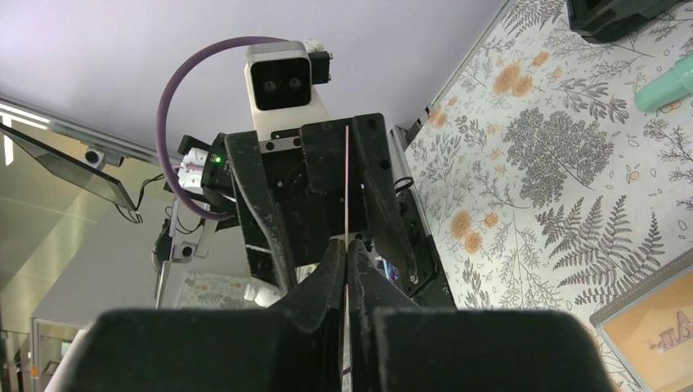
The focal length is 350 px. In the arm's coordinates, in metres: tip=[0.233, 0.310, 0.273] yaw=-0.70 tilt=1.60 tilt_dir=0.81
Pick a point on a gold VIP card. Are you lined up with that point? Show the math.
Gold VIP card: pixel (643, 322)
Spot straight below the gripper: (678, 351)
Offset right in the image ≈ -0.009 m
Offset up in the image ≈ 0.023 m
Image right, in the arm's axes = (cos(yaw), sin(yaw)) = (cos(-0.70), sin(-0.70)) = (0.765, -0.644)
Image up, in the arm's axes = (-sin(yaw), cos(yaw)) = (0.644, 0.765)
Move = offset right · image right + offset up · image up = -0.009 · (0.765, -0.644) + 0.023 · (0.644, 0.765) = (0.008, 0.023) m
Target = tip + move = (0.233, 0.310) + (0.008, 0.023) = (0.241, 0.333) m
Length of the move = √(0.008² + 0.023²) = 0.024 m
Lined up (within 0.02 m)? 0.024 ≥ 0.02, so no
